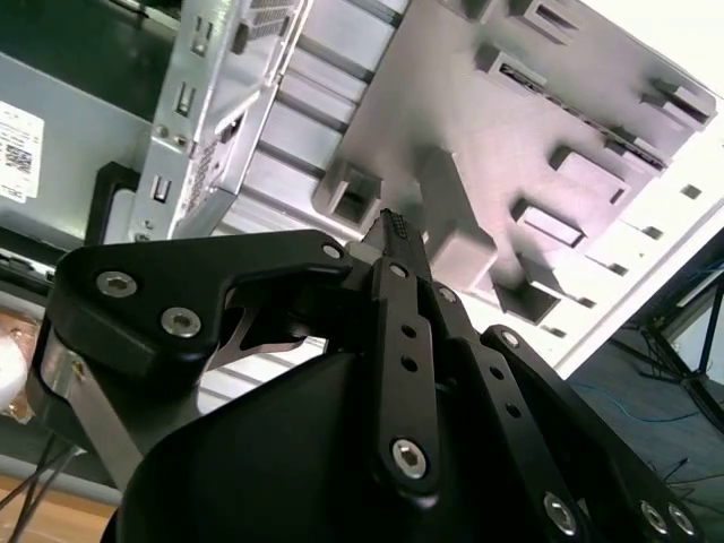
1. camera to the spot at pixel (609, 406) distance pls
Round it.
159 cm.
2. camera to the spot at pixel (398, 31) distance pls
Round it.
29 cm.
3. camera to the spot at pixel (53, 373) distance pls
Round it.
8 cm.
4. camera to the spot at pixel (293, 267) distance pls
Round it.
11 cm.
5. camera to the spot at pixel (319, 115) distance pls
Round it.
32 cm.
6. camera to the spot at pixel (674, 75) distance pls
Round it.
30 cm.
7. please estimate depth for the spot at pixel (479, 315)
Round it.
41 cm.
